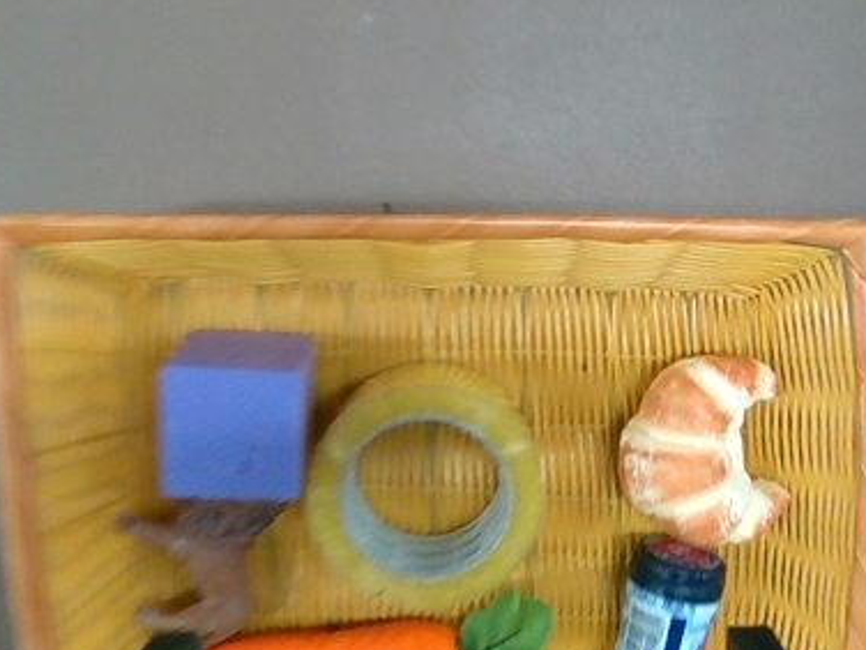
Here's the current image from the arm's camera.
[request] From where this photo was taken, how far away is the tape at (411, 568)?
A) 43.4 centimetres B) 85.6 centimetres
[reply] A
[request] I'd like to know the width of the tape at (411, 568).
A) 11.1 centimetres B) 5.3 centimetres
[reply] A
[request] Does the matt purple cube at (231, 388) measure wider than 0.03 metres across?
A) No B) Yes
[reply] B
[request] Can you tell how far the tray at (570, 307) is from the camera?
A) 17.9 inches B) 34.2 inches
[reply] A
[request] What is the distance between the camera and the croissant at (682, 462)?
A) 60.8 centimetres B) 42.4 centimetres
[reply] B
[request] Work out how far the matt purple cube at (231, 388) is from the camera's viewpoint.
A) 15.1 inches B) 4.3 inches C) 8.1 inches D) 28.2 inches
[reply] A
